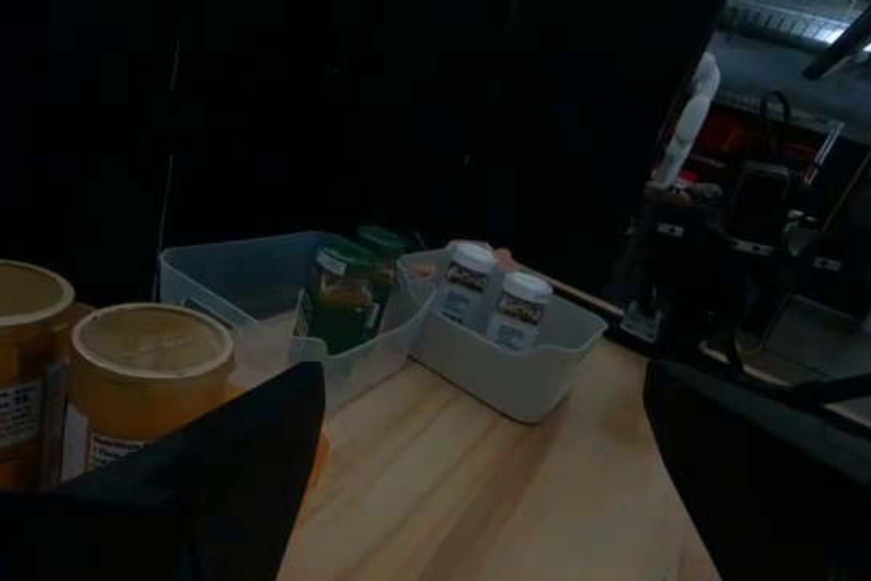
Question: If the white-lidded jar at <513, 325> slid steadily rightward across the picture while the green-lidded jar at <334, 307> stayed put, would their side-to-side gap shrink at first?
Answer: no

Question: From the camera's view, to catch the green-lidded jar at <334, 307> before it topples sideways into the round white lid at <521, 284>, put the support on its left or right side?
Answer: right

